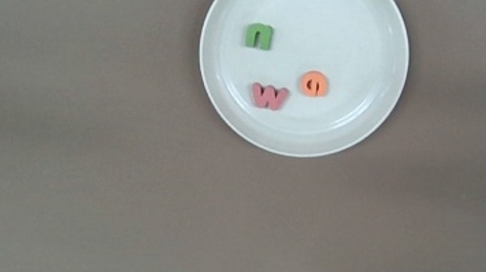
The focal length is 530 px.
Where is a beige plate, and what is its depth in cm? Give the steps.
Pixel: (330, 2)
Edges: (199, 53), (408, 53)
Size in pixels = 408 - 199 = 209 px
True size ≈ 19.8 cm
Depth = focal length × true size / size in pixels = 530 × 19.8 / 209 = 50.2 cm
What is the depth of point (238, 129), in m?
0.527
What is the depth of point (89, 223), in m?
0.587
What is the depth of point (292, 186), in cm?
56.9
